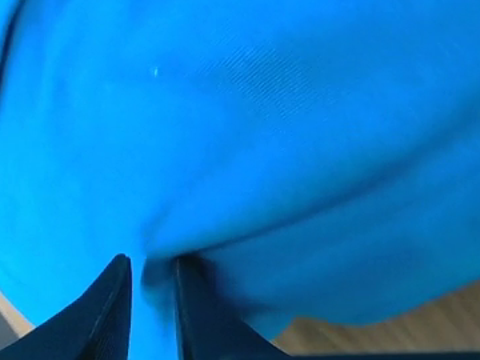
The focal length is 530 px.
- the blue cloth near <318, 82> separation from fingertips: 7.5 centimetres.
